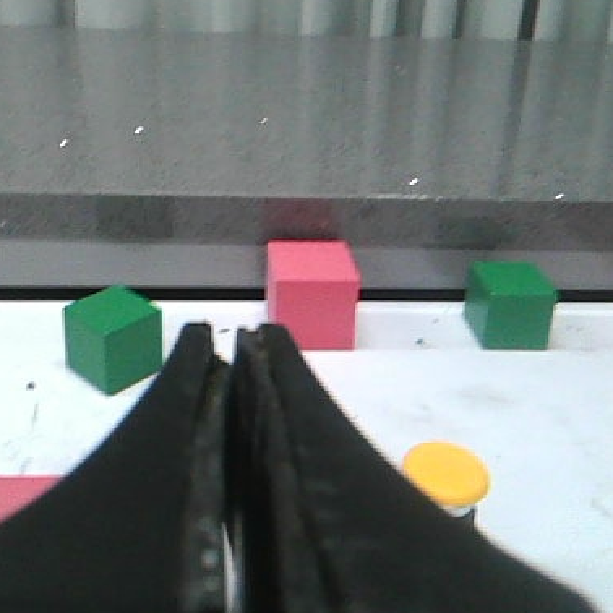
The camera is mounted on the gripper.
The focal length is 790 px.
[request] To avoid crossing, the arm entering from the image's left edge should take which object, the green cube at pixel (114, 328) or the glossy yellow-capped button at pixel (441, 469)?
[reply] the green cube
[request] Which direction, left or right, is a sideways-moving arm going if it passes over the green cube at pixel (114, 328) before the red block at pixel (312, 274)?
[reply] right
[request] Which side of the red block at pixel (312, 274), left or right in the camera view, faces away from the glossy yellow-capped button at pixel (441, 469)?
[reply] left
